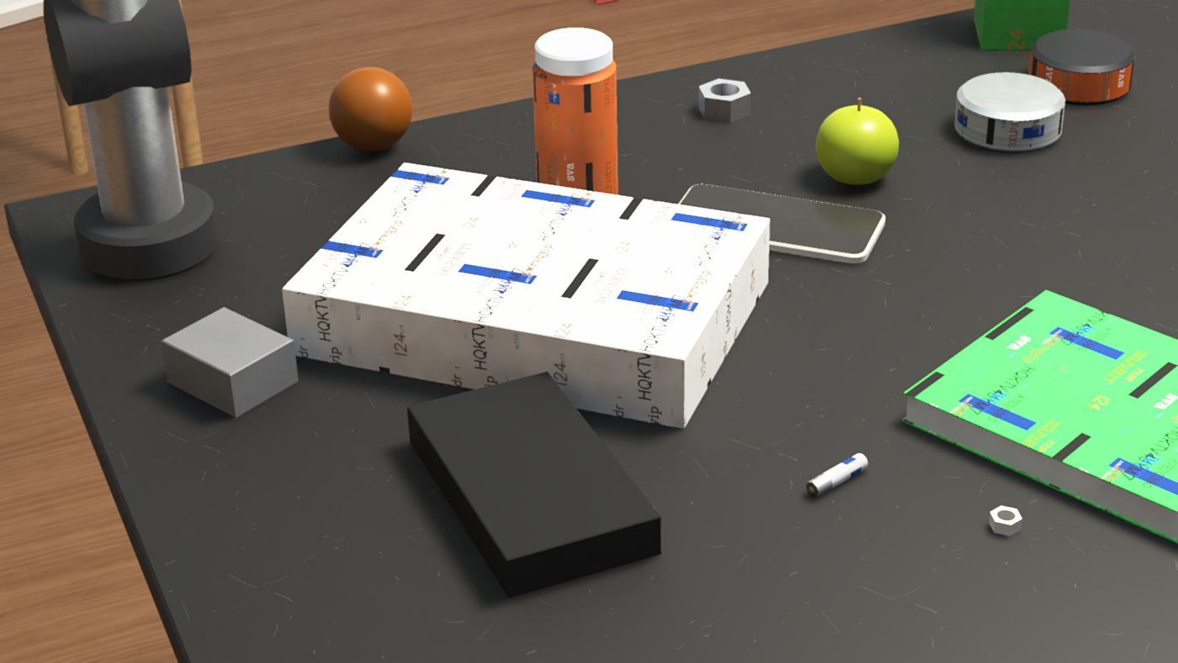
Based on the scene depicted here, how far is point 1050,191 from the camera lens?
5.038 feet

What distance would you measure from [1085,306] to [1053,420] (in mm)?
142

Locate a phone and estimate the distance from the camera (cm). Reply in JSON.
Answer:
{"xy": [798, 222], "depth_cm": 148.5}

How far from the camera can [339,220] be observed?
152.1cm

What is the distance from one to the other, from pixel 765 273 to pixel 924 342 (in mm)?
126

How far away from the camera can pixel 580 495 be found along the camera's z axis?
1169 mm

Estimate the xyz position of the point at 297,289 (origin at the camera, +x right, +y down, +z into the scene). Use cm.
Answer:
(-19.3, -2.8, 132.9)

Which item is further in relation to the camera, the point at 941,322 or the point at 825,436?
the point at 941,322

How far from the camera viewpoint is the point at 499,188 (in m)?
1.45

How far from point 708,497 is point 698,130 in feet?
1.65

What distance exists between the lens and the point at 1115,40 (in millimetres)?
1687

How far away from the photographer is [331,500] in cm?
121.7

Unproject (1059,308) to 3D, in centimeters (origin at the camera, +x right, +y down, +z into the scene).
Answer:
(31.5, -1.5, 134.7)

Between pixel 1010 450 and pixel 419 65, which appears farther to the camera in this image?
pixel 419 65

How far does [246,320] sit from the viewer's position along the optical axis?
52.52 inches

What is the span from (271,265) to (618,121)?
1.126ft

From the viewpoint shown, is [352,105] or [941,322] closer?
[941,322]

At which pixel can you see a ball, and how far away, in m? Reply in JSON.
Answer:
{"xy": [370, 108], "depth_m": 1.576}

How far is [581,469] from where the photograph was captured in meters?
1.19
